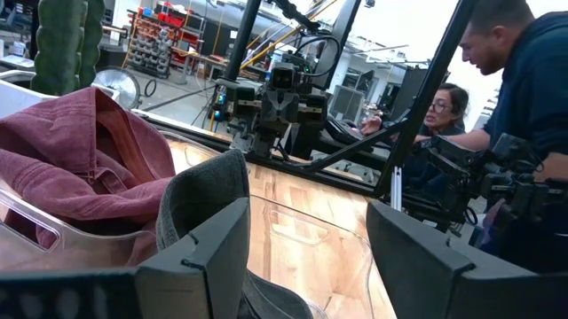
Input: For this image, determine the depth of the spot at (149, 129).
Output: It's about 417 millimetres away.
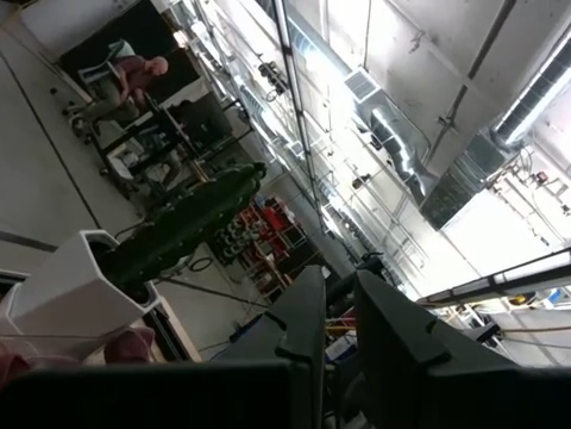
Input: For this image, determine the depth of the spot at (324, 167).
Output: It's about 5582 millimetres away.
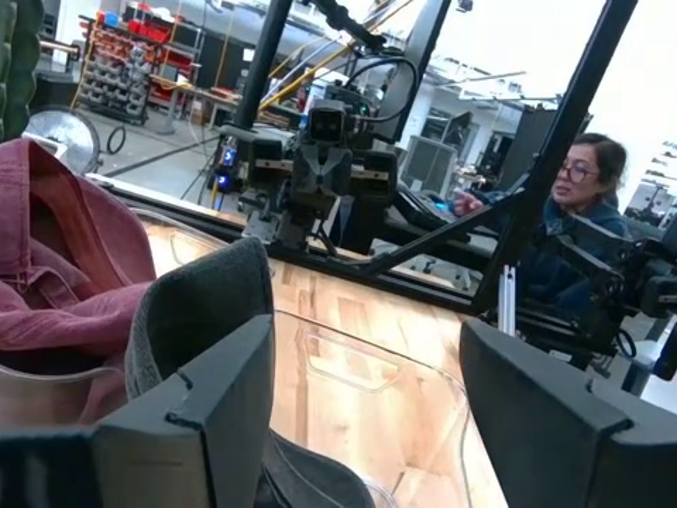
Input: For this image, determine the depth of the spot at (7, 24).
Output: It's about 356 millimetres away.
